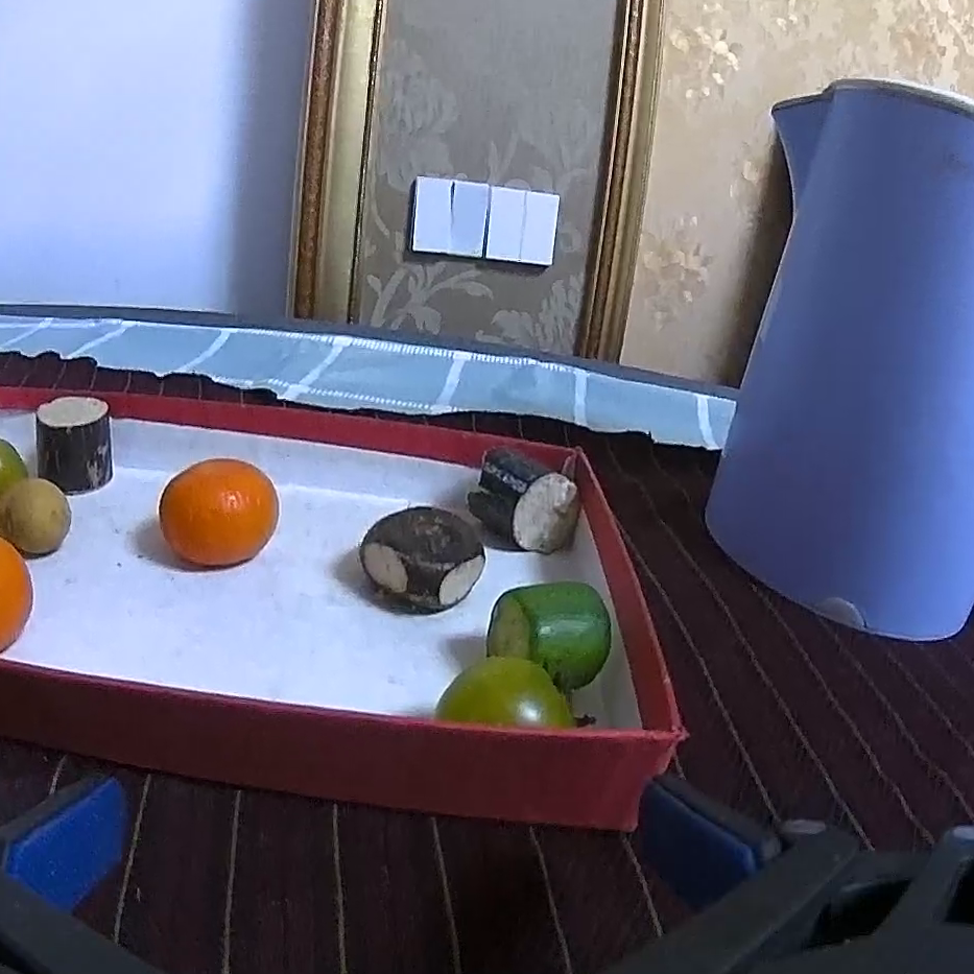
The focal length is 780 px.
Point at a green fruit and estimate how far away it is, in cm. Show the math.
Location: (514, 693)
Edge pixels: (448, 687), (562, 695)
Size in pixels = sqrt((562 - 448)**2 + (695 - 687)**2) = 114 px
Physical size ~ 2.8 cm
Depth = focal length * physical size / size in pixels = 780 * 2.8 / 114 = 19.2 cm
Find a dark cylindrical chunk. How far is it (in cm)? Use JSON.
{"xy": [73, 425], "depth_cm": 30.0}
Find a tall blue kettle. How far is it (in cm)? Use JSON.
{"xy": [874, 481], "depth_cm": 26.6}
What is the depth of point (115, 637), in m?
0.234
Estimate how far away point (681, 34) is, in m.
0.769
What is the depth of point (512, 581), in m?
0.286
